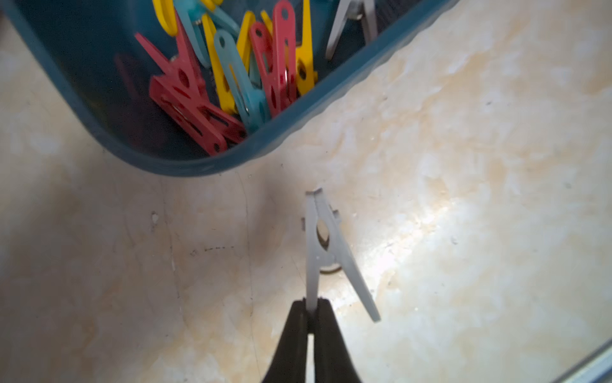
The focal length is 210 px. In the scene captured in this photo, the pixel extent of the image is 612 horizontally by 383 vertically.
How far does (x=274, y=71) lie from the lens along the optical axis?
0.386ft

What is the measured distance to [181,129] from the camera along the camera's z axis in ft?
0.389

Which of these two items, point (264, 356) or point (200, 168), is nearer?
point (200, 168)

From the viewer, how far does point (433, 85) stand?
0.437 ft

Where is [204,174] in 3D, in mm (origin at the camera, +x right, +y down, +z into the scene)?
(-37, -5, 76)

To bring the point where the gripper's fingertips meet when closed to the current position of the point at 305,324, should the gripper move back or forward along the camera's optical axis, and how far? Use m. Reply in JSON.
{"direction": "back", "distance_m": 0.017}

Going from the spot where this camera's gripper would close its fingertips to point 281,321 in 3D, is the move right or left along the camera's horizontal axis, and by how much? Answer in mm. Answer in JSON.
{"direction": "left", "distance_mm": 18}

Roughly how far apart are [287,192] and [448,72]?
0.122 meters

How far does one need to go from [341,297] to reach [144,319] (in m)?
0.140

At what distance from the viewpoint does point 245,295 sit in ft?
0.480

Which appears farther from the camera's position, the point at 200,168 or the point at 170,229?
the point at 170,229

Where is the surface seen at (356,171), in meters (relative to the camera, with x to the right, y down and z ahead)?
(0.031, -0.011, 0.138)

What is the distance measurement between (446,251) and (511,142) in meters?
0.075

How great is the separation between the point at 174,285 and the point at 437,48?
225mm

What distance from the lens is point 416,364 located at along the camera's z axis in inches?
5.57

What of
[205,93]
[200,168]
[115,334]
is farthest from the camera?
[115,334]

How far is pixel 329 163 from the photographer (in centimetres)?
13.9

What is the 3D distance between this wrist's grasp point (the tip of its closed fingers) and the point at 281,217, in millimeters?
60

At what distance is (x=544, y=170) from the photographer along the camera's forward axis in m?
0.132

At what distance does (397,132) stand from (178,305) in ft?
0.602

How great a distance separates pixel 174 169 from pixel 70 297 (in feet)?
0.549

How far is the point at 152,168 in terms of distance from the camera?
77 millimetres

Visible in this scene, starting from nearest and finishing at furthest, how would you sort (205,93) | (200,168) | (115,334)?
1. (200,168)
2. (205,93)
3. (115,334)

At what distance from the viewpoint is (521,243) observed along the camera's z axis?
135 millimetres

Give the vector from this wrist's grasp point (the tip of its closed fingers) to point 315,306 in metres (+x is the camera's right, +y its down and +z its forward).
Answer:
(0.003, -0.005, -0.007)

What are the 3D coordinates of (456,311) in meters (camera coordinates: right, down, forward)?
(0.096, 0.074, 0.139)
